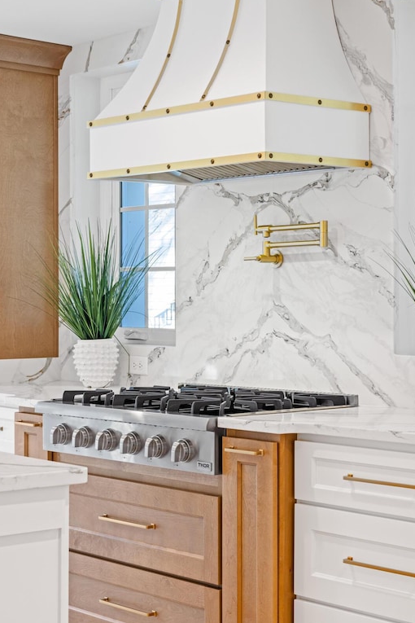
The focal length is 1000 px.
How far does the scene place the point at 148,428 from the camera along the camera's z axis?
320 centimetres

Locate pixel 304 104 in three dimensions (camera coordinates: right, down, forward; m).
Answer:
(0.32, -0.69, 3.31)

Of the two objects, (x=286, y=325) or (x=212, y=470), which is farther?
(x=286, y=325)

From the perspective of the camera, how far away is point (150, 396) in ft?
11.3

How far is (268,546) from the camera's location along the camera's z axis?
2.89 meters

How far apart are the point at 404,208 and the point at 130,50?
158 centimetres

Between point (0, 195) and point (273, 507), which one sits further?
point (0, 195)

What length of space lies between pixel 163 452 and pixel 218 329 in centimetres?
96

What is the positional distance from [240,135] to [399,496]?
1.30 metres

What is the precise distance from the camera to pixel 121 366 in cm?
446

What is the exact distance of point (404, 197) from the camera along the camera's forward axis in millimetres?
3450

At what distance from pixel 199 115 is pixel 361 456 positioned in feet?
4.41

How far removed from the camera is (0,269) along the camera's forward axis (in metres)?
4.54

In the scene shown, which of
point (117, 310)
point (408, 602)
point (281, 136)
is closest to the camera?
point (408, 602)

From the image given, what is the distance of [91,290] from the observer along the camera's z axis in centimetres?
417

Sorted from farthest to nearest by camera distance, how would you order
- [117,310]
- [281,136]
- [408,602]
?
[117,310]
[281,136]
[408,602]

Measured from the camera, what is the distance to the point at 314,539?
2869 millimetres

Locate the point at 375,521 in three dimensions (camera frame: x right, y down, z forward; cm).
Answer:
(46, 57, 272)

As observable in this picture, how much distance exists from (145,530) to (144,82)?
163 centimetres

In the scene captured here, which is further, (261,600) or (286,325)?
(286,325)

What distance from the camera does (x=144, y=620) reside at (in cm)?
328

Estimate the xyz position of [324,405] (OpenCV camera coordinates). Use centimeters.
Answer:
(39, 31, 332)

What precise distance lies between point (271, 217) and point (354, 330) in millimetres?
585
